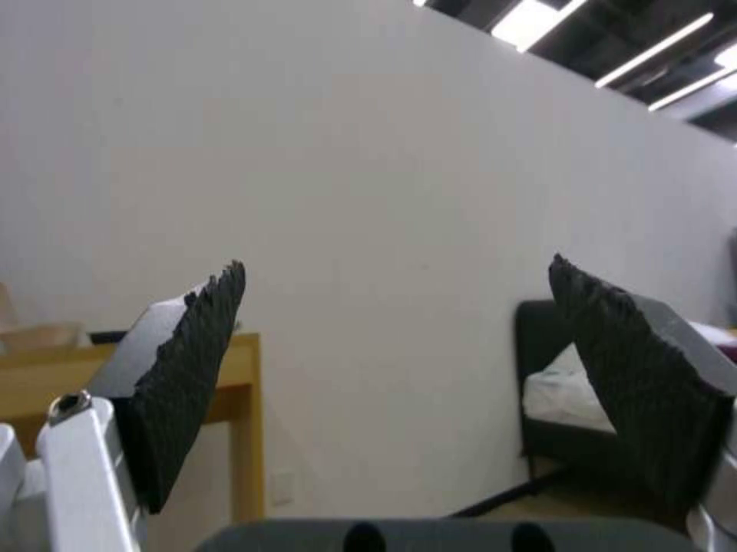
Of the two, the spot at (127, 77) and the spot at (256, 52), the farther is the spot at (256, 52).
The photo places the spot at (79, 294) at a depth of 1.25 meters.
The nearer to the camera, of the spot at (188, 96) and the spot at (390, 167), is the spot at (188, 96).
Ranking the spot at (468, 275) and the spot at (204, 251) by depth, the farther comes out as the spot at (468, 275).
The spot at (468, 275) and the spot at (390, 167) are 0.64 meters apart.
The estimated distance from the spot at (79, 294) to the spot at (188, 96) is 0.68 meters.
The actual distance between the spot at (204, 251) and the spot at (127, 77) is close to 0.55 meters.
